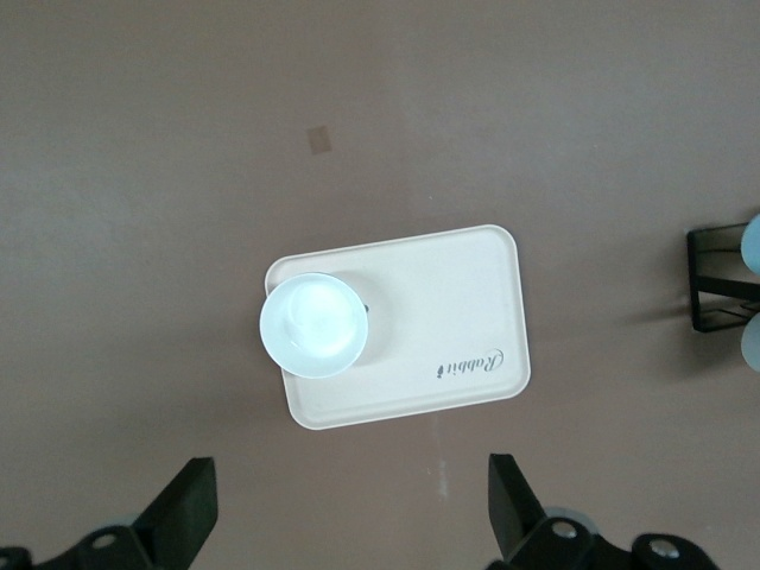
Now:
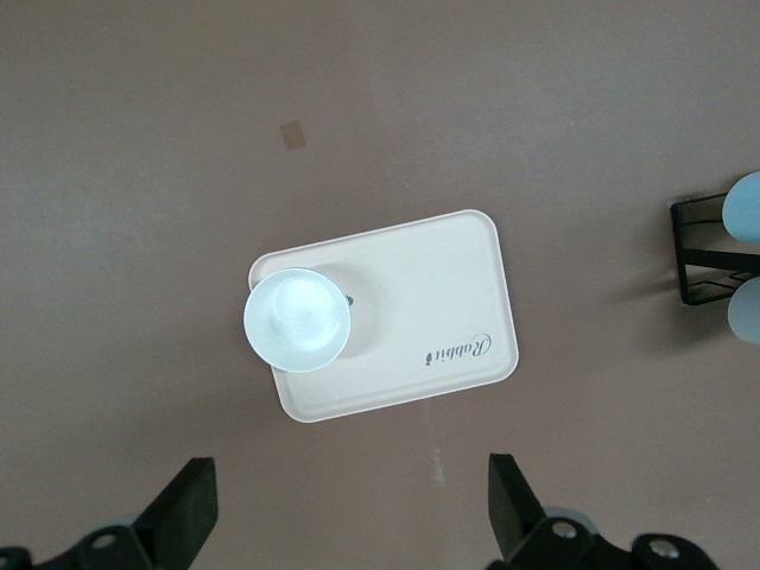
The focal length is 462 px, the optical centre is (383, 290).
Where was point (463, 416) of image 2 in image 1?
[471, 430]
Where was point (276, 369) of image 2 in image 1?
[287, 374]
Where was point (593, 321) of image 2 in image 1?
[605, 342]
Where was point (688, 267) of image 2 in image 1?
[701, 294]
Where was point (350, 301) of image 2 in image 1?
[367, 309]
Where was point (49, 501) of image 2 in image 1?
[43, 497]
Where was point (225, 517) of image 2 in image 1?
[224, 518]
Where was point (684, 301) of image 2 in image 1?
[695, 327]
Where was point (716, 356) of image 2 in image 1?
[724, 384]
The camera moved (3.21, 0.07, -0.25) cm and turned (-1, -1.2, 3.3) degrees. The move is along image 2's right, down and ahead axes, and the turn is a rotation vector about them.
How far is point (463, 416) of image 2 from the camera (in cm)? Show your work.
Match in image 1: (471, 430)
Lens distortion: small
Without the rotation = (471, 430) rotated by (1, 1.2, -3.3) degrees = (488, 416)
Disparity in x = 488 − 463 = 25 px
Pixels from centre = 488 − 383 = 105 px
Depth = (focal length × move right − pixels from centre × move ahead) / disparity = (462 × 3.21 − 105 × (-0.25)) / 25 = (1483.02 − (-26.25)) / 25 = 1509.27 / 25 = 60.4 cm
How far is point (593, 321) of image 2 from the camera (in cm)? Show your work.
Match in image 1: (605, 342)
Lens distortion: small
Without the rotation = (605, 342) rotated by (1, 1.2, -3.3) degrees = (619, 321)
Disparity in x = 619 − 593 = 26 px
Pixels from centre = 619 − 383 = 236 px
Depth = (focal length × move right − pixels from centre × move ahead) / disparity = (462 × 3.21 − 236 × (-0.25)) / 26 = (1483.02 − (-59)) / 26 = 1542.02 / 26 = 59.3 cm
